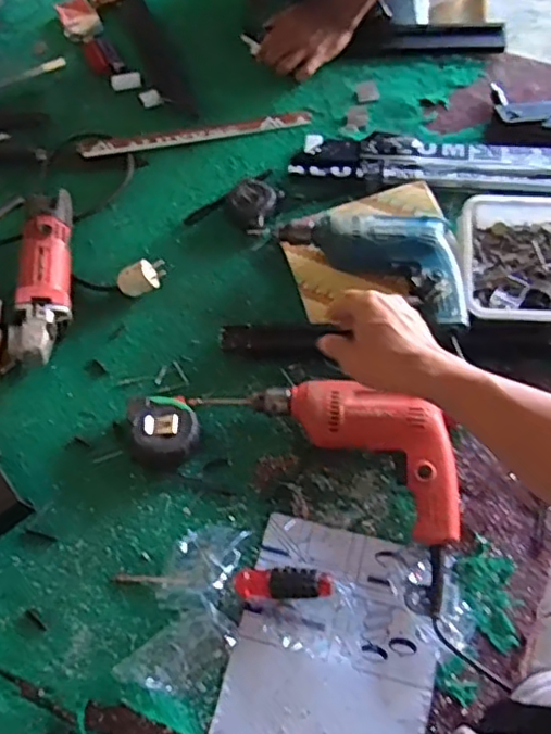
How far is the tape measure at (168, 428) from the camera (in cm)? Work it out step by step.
Opposite edges: (127, 432), (200, 432)
Actual size ≈ 8.5 cm
Size in the image = 200 − 127 = 73 px
Focal length ≈ 670 px
Distance = focal length × actual size ÷ size in the image = 670 × 8.5 ÷ 73 = 78.0 cm
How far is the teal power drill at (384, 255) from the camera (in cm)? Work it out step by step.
Opposite edges: (286, 224), (467, 326)
Actual size ≈ 25.6 cm
Size in the image = √((467 − 286)² + (326 − 224)²) = 208 px
Distance = focal length × actual size ÷ size in the image = 670 × 25.6 ÷ 208 = 82.5 cm
